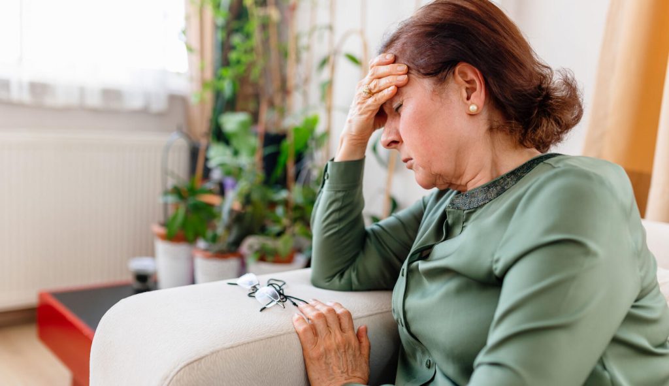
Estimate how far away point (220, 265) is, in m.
2.24
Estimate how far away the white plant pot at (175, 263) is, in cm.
240.0
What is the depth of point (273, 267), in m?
2.19
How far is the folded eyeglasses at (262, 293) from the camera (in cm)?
106.2
